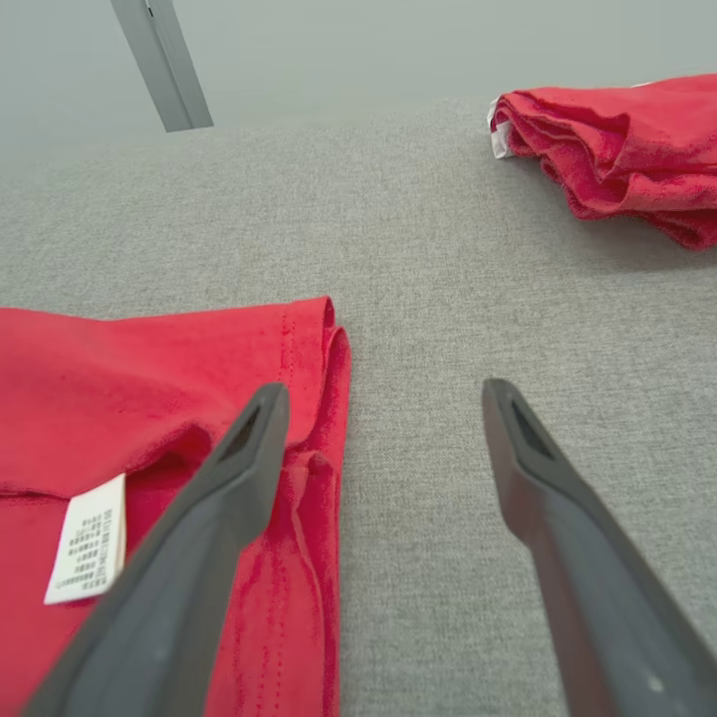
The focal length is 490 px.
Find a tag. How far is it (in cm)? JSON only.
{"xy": [88, 538], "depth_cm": 14.3}
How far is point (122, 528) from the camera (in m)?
0.14
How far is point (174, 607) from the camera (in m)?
0.06
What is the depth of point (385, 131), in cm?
33.3
